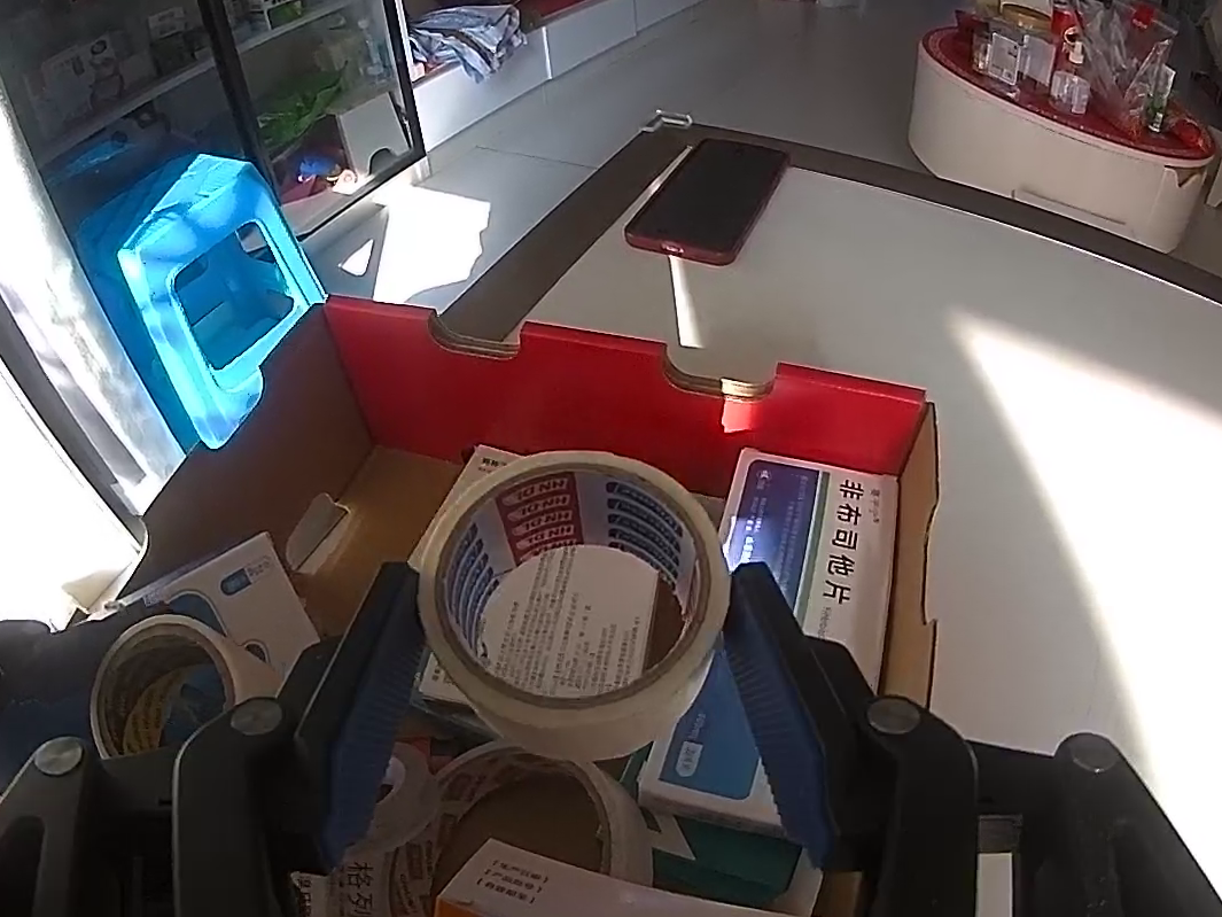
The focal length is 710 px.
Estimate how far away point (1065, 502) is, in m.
0.27
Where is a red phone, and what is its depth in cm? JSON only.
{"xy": [707, 209], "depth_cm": 46.5}
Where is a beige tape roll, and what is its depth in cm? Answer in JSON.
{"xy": [542, 504], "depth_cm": 13.2}
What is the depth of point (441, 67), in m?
1.68
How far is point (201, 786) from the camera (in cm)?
6.4
